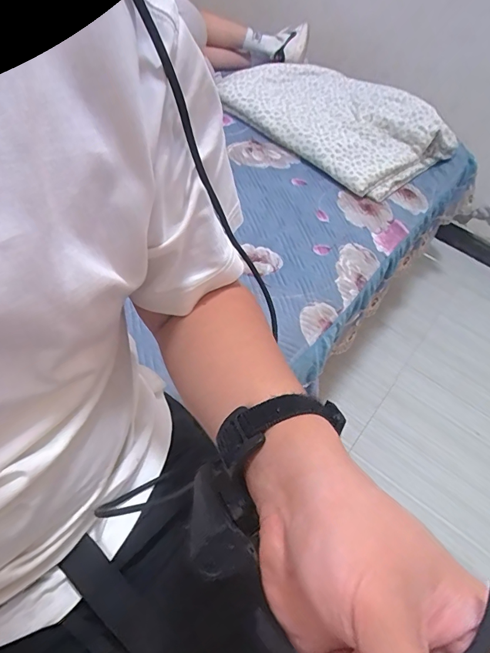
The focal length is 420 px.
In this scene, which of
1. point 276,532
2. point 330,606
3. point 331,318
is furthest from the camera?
point 331,318

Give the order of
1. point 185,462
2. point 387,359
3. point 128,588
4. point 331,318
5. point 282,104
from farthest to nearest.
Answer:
point 387,359 > point 282,104 > point 331,318 > point 185,462 > point 128,588

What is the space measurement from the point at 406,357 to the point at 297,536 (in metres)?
1.248

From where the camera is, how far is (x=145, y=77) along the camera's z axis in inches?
8.81

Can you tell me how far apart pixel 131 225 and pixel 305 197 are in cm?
75.5

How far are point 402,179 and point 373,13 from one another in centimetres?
68.5

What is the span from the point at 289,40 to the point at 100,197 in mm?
1407

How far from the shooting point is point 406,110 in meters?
1.065

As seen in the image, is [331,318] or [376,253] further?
[376,253]

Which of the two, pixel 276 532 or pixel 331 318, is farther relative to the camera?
pixel 331 318

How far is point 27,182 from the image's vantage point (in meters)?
0.193

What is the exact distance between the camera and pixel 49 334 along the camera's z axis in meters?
0.230

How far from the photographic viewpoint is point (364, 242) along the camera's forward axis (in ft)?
2.947

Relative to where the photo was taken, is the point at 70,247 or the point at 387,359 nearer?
the point at 70,247

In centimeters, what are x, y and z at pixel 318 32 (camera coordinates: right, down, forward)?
(24.8, -99.1, 142.8)

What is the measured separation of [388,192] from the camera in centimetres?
97.5

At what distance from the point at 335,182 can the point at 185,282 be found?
76.8 cm

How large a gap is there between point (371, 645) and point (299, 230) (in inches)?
30.78

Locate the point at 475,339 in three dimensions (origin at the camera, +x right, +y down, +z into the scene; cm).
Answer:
(76.5, 4.2, 141.0)

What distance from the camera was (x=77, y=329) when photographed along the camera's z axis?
247 millimetres

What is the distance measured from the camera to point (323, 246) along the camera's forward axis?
84.2 centimetres

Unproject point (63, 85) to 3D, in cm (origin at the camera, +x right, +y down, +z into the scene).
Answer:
(-8.7, -11.6, 20.4)

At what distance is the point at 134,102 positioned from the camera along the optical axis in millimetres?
221
